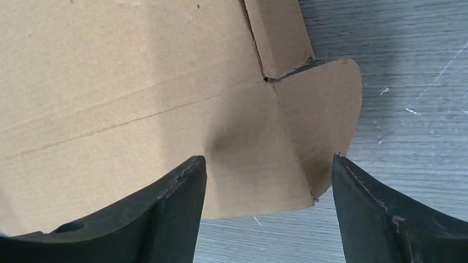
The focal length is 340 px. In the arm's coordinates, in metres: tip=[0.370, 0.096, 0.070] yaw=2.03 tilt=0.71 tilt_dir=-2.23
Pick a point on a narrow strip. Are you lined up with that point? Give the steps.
Narrow strip: pixel (271, 5)
Spot straight below the gripper: (265, 161)
Gap right in the image ≈ -0.001 m
Gap up in the image ≈ 0.066 m
Image right, in the arm's axes = (cos(yaw), sin(yaw)) = (cos(2.03), sin(2.03)) = (-0.443, 0.896)
Image up, in the arm's axes = (-sin(yaw), cos(yaw)) = (-0.896, -0.443)
Move = gap right × image right + gap up × image up = -0.001 × (-0.443, 0.896) + 0.066 × (-0.896, -0.443) = (-0.059, -0.030) m
New position = tip + move = (0.370, 0.096) + (-0.059, -0.030) = (0.311, 0.066) m
Length of the move = √((-0.059)² + (-0.030)²) = 0.066 m
Lined up (within 0.02 m)? 0.066 ≥ 0.02, so no
